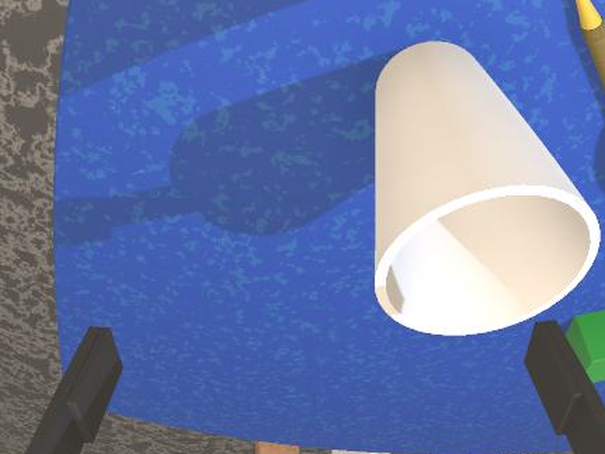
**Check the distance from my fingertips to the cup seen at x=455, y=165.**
approximately 5.7 cm

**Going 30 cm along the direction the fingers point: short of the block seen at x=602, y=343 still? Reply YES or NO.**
NO

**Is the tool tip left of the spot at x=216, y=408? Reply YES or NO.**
NO

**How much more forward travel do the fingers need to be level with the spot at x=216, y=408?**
approximately 21.0 cm

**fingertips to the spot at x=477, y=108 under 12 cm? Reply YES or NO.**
YES

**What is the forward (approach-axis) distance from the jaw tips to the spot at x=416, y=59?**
approximately 9.7 cm

